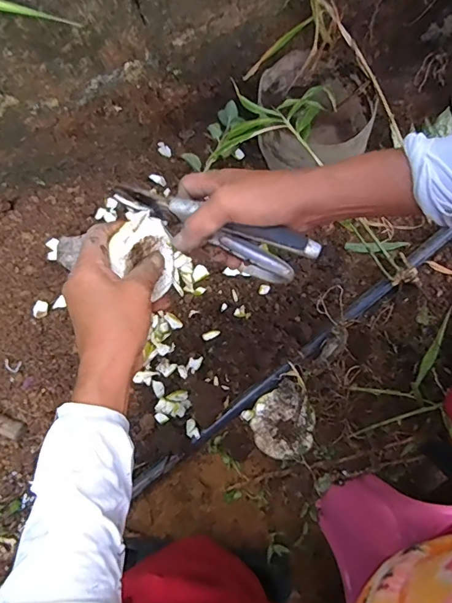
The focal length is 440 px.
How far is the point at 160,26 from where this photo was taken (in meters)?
0.56

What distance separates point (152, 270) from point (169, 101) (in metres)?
0.39

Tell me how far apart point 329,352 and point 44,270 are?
1.403 ft

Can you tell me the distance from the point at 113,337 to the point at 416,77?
0.73m

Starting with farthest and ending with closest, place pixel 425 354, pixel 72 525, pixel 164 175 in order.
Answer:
pixel 164 175, pixel 425 354, pixel 72 525

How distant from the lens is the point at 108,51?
0.56 meters

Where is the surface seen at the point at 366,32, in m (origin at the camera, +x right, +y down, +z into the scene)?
(0.230, -0.442, 0.729)

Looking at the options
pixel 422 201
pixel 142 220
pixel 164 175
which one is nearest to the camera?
pixel 422 201

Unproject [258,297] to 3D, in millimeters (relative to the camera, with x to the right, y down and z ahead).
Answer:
(46, -6, 629)

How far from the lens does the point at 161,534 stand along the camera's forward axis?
638 millimetres

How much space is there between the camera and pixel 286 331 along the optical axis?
2.095 ft

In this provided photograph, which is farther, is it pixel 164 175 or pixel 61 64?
pixel 164 175

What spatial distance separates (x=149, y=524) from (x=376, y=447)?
1.119 feet

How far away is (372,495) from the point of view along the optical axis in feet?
1.87

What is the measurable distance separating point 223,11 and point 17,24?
0.26 m

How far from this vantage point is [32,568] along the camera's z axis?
0.821ft

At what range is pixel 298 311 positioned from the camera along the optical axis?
657mm

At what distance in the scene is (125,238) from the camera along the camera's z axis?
364 mm

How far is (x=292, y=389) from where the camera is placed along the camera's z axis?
63.4 cm

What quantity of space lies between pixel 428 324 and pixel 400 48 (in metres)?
0.47

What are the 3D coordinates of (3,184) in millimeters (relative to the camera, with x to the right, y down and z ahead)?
(-331, -175, 663)

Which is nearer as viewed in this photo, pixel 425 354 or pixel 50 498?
pixel 50 498

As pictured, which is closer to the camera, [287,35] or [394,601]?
[394,601]
